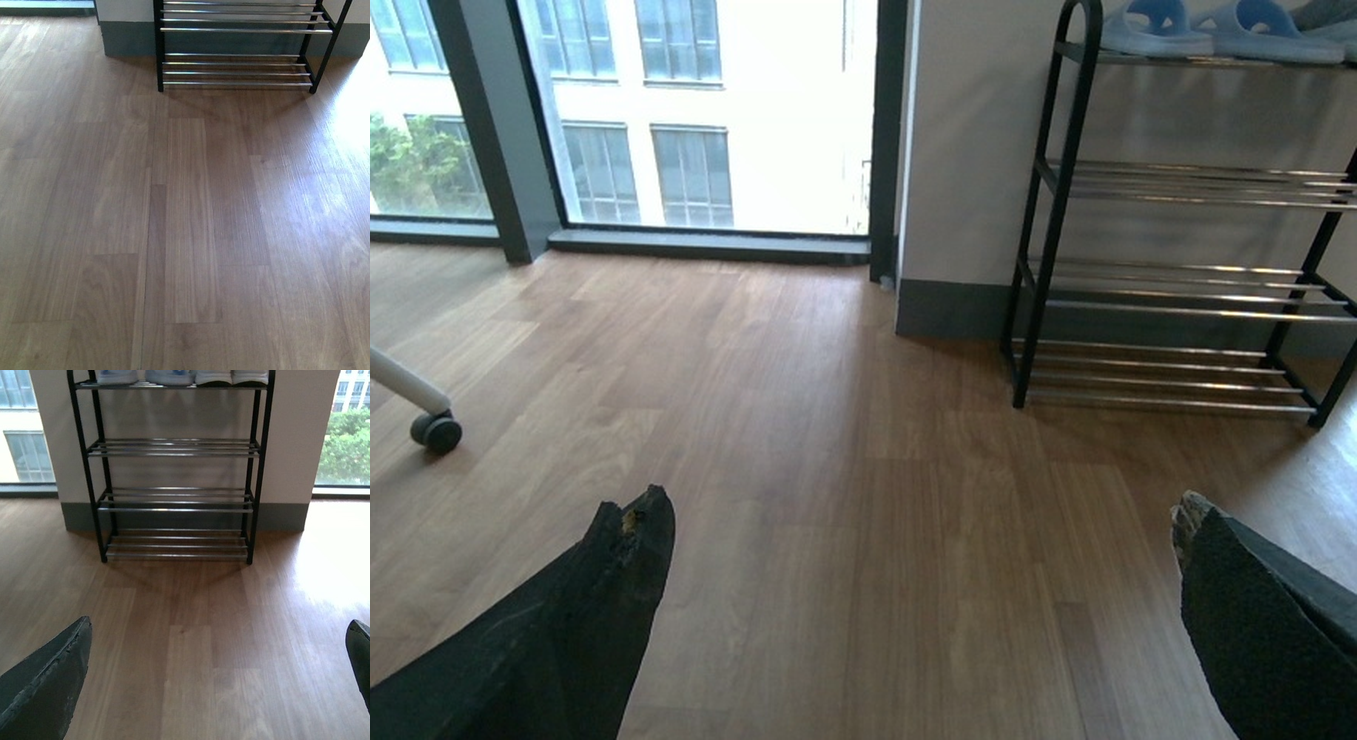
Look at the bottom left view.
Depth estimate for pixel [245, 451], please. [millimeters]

972

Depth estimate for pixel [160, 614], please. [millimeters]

828

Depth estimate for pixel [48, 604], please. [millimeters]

866

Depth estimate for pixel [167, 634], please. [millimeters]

772

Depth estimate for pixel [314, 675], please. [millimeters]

660

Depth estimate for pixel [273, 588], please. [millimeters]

915

